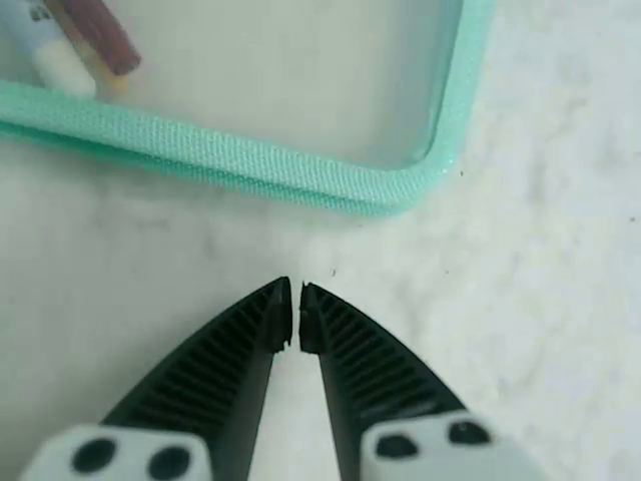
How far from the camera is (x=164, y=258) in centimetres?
17.0

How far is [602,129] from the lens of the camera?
0.645 feet

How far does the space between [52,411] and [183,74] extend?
0.432 ft

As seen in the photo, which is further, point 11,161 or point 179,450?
point 11,161

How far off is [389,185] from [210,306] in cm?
8.1

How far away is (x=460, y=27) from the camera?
0.587 feet

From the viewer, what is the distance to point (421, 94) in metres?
0.18

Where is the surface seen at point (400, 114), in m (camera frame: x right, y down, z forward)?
(0.028, -0.050, 0.181)

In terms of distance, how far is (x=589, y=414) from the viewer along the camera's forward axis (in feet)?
0.62

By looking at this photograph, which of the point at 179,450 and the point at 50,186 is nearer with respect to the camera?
the point at 179,450

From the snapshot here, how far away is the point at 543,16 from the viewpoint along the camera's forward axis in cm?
19.6

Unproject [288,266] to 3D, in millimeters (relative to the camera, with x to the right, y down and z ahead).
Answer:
(-17, 10, 175)

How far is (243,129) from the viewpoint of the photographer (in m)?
0.17

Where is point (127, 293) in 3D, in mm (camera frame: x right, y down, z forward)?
(-75, 19, 167)

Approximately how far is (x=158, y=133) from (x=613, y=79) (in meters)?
0.19

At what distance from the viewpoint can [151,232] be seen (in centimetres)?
17.0

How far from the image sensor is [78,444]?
7.5 cm

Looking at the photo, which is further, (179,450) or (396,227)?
(396,227)

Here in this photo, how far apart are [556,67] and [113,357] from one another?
214mm

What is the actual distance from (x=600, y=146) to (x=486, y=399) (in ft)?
0.39

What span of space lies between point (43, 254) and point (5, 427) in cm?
6.3
